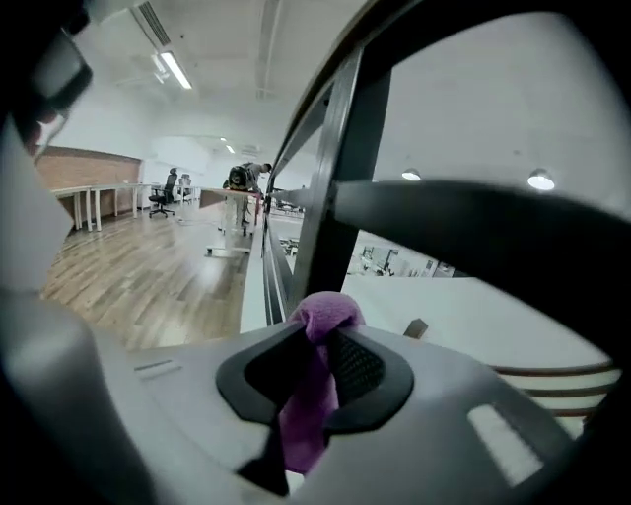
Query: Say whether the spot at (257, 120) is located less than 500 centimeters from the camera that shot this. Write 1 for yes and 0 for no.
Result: 1
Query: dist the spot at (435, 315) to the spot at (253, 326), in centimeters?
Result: ~159.0 centimeters
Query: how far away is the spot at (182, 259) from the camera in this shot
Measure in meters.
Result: ~1.277 meters
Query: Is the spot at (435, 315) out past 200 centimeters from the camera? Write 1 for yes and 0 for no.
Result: 0
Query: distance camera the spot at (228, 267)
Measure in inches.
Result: ~54.7 inches
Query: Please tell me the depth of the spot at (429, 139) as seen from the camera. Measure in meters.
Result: ~2.961 meters
